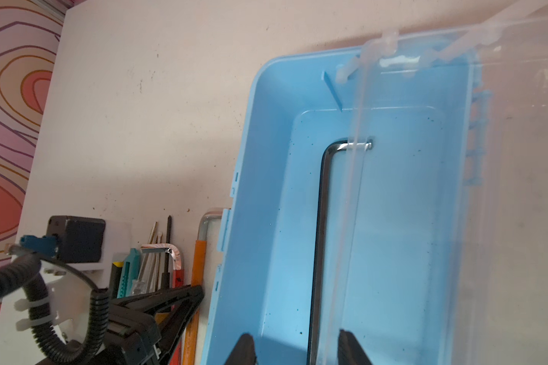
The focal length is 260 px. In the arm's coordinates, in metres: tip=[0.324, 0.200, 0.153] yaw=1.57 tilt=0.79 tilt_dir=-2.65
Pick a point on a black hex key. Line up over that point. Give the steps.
Black hex key: pixel (319, 230)
Spot straight below the gripper: (358, 297)
Offset right in the image ≈ -0.031 m
Offset up in the image ≈ 0.054 m
Image right, in the arm's axes = (cos(yaw), sin(yaw)) = (cos(1.57), sin(1.57)) = (0.001, 1.000)
Image up, in the arm's axes = (-sin(yaw), cos(yaw)) = (-1.000, 0.001)
Move = offset right × image right + offset up × image up = -0.031 × (0.001, 1.000) + 0.054 × (-1.000, 0.001) = (-0.054, -0.031) m
Goal = tip + move = (0.324, 0.200) + (-0.054, -0.031) = (0.270, 0.169) m
Length of the move = √((-0.054)² + (-0.031)²) = 0.062 m
Lined up before the move (within 0.02 m)? 0.062 ≥ 0.02, so no
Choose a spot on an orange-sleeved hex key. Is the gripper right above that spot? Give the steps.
Orange-sleeved hex key: pixel (199, 264)
Spot straight below the gripper: (358, 297)
Offset right in the image ≈ -0.176 m
Offset up in the image ≈ 0.026 m
Image right, in the arm's axes = (cos(yaw), sin(yaw)) = (cos(1.57), sin(1.57)) = (0.001, 1.000)
Image up, in the arm's axes = (-sin(yaw), cos(yaw)) = (-1.000, 0.001)
Move = offset right × image right + offset up × image up = -0.176 × (0.001, 1.000) + 0.026 × (-1.000, 0.001) = (-0.026, -0.176) m
Goal = tip + move = (0.324, 0.200) + (-0.026, -0.176) = (0.298, 0.024) m
Length of the move = √((-0.026)² + (-0.176)²) = 0.178 m
Lined up (within 0.02 m)? 0.178 ≥ 0.02, so no
